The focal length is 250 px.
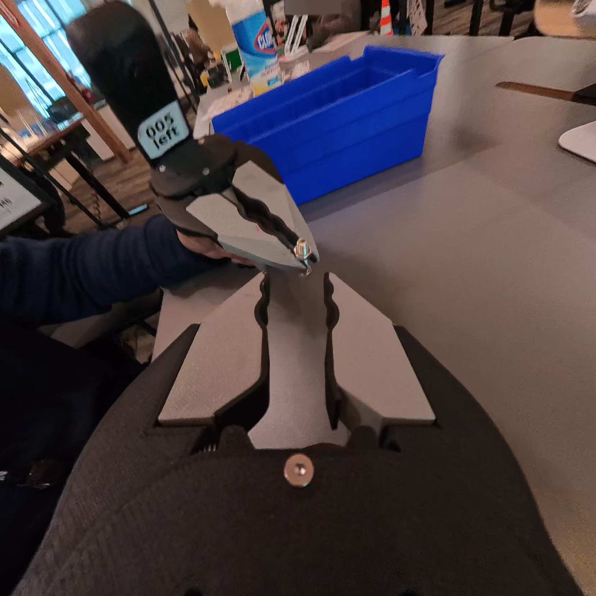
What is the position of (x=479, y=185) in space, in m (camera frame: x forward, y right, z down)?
(0.277, 0.200, -0.124)

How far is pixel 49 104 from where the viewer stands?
4336mm

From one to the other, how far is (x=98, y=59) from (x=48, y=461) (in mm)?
347

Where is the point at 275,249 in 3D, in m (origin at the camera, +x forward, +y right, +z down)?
(0.160, -0.014, -0.031)

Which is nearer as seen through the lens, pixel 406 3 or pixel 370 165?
pixel 370 165

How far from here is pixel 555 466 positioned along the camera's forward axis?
0.428 feet

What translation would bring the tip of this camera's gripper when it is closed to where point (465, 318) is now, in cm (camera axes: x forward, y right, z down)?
(3.9, 12.9, 3.0)

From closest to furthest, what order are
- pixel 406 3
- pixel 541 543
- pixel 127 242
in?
1. pixel 541 543
2. pixel 127 242
3. pixel 406 3

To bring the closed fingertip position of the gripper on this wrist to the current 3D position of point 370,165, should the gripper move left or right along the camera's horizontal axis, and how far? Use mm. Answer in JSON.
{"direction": "right", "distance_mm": 99}

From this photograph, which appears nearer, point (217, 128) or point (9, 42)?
point (217, 128)

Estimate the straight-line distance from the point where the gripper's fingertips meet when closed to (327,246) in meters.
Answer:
0.15

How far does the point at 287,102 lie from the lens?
428 mm

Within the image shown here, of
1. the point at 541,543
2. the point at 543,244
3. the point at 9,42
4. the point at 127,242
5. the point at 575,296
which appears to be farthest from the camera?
the point at 9,42

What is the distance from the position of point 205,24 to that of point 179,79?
2741 millimetres

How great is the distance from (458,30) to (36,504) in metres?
5.29

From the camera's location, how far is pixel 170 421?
0.204 feet

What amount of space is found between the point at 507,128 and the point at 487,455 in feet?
1.44

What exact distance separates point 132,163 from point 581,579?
568.4 centimetres

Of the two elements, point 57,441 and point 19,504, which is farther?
point 57,441

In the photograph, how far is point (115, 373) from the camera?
0.40m

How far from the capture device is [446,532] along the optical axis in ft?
0.14

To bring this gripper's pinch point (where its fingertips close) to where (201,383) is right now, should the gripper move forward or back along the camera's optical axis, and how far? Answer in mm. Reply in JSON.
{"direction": "back", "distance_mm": 81}

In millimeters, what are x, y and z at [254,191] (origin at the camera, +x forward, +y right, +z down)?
(182, -32, -77)

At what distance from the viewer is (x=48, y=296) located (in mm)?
339

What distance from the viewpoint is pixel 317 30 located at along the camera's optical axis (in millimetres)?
1106

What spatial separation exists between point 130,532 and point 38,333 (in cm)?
44.7

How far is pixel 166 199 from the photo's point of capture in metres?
0.19
